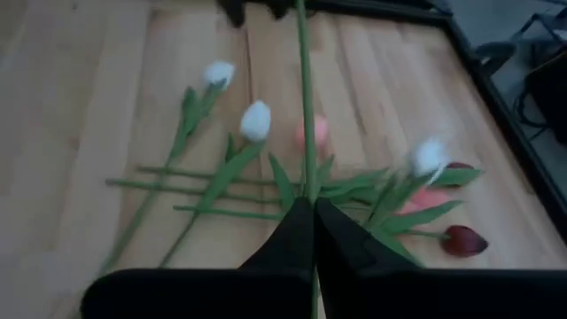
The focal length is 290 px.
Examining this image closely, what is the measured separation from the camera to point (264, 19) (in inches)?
17.42

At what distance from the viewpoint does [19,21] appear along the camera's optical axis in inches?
13.30

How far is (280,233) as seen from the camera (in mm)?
75

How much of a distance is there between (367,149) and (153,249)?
0.26 m

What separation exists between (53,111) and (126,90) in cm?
7.2

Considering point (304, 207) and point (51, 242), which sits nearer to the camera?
point (304, 207)

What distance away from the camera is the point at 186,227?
26.8 cm

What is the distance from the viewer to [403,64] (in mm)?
469

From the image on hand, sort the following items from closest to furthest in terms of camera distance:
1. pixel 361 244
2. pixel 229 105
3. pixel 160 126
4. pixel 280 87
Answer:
pixel 361 244, pixel 160 126, pixel 229 105, pixel 280 87

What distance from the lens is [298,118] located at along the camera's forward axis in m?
0.36

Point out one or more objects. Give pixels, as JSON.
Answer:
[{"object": "thin green tulip stem", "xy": [305, 105]}]

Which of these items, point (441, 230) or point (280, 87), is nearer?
point (441, 230)

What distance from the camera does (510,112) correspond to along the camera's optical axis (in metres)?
0.45

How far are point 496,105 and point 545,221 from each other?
0.613ft

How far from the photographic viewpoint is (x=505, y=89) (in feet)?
6.42

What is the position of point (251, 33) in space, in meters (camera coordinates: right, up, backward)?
(-0.051, 0.187, -0.420)

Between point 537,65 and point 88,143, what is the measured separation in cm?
288.9

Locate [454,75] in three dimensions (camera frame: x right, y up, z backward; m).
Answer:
(0.287, 0.145, -0.487)
